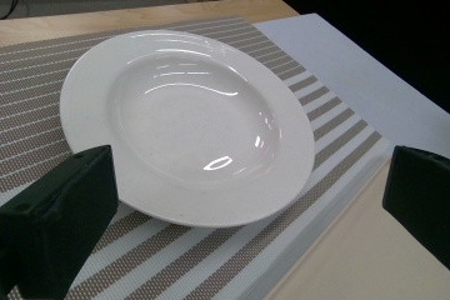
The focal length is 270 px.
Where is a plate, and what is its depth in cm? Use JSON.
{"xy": [170, 96], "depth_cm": 26.8}
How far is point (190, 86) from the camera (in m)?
0.283
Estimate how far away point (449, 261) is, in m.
0.072
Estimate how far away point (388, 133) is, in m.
0.363
